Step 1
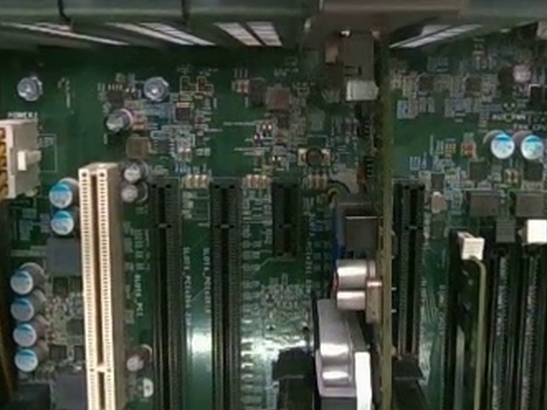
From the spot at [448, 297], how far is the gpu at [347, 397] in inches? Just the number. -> 4.0
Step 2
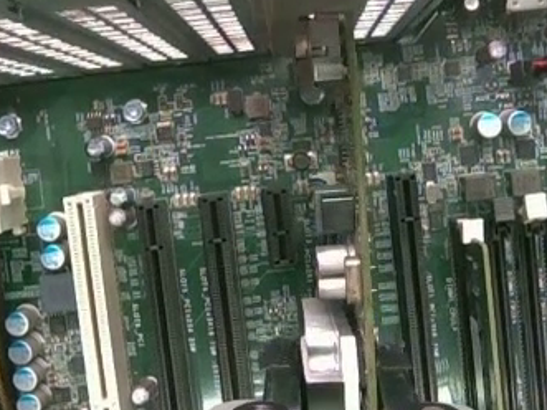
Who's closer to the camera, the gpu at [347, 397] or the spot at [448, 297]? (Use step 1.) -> gpu at [347, 397]
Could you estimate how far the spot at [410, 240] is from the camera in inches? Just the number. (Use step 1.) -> 8.5
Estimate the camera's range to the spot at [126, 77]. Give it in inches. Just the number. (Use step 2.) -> 8.6
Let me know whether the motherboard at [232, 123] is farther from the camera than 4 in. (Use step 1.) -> Yes
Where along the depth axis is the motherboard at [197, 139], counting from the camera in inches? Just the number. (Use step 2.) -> 8.6
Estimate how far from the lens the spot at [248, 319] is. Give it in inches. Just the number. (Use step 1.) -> 9.0
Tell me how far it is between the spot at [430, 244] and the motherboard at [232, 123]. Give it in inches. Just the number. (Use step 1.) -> 3.1
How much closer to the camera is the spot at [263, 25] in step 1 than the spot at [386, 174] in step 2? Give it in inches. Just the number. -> 3.3
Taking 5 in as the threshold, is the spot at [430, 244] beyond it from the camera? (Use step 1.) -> Yes
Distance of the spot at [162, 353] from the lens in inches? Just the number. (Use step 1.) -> 9.1
